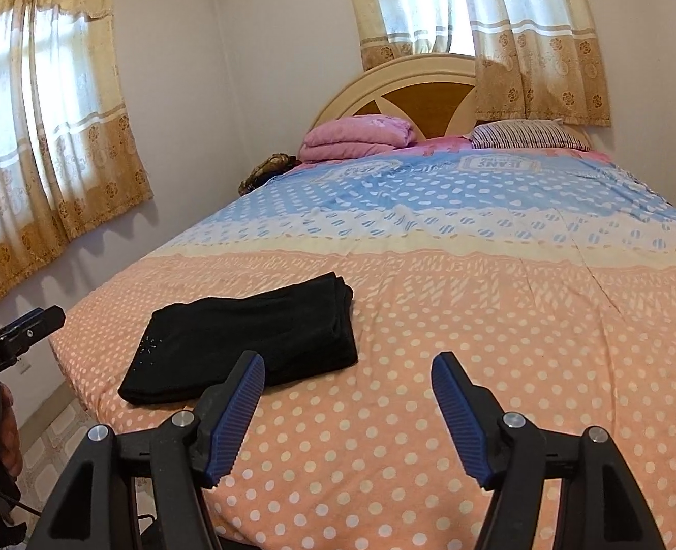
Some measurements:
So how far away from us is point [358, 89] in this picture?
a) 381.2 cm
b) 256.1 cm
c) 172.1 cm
c
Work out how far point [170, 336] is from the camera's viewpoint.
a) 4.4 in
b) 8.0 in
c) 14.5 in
c
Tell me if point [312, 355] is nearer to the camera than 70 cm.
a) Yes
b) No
a
